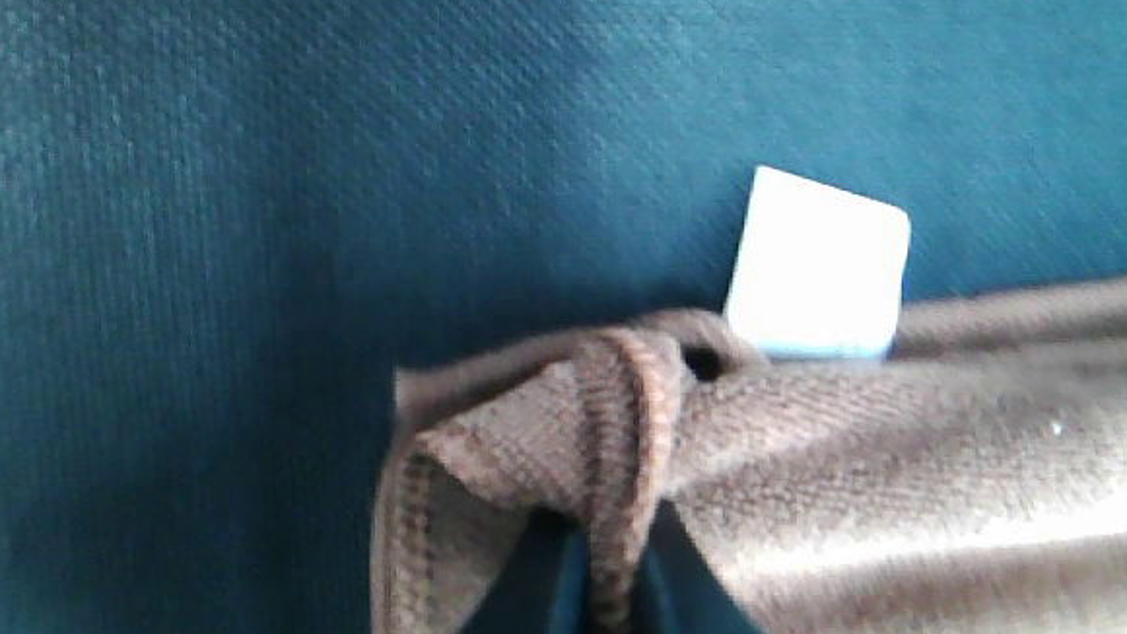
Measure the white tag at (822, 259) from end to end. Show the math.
Real span ≈ 2.7 cm
Endpoints: (800, 356), (839, 189)
Apparent span = √((839 − 800)² + (356 − 189)²) = 171 px
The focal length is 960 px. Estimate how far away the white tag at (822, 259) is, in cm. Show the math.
Distance from the camera = focal length × real span ÷ apparent span = 960 × 2.7 ÷ 171 = 15.2 cm
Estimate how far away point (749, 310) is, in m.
0.15
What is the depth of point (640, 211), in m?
0.15
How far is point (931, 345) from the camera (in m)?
0.16
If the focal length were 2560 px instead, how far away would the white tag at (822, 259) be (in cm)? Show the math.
Distance from the camera = focal length × real span ÷ apparent span = 2560 × 2.7 ÷ 171 = 40.4 cm
